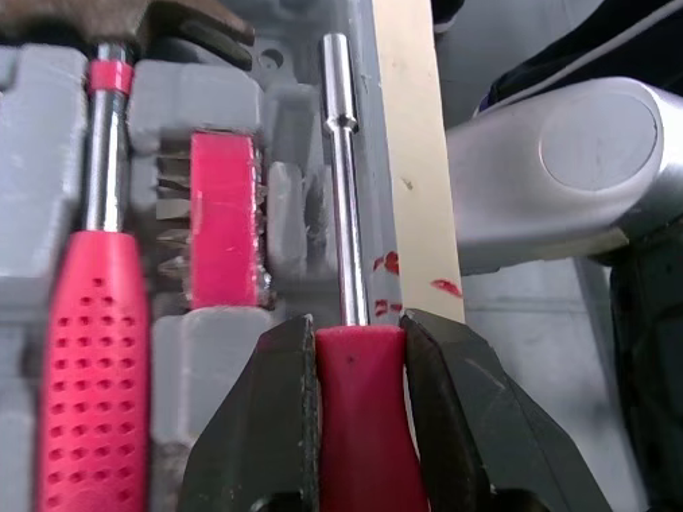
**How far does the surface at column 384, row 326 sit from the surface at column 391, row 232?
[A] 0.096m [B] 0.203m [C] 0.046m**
[C]

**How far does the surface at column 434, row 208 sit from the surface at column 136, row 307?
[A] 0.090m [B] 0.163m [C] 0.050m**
[A]

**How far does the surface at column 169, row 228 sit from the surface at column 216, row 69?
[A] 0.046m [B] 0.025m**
[A]

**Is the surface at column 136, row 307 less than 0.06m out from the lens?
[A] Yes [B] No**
[B]

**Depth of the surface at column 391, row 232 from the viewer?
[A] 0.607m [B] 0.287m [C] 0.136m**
[C]

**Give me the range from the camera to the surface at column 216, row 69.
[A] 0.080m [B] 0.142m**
[B]

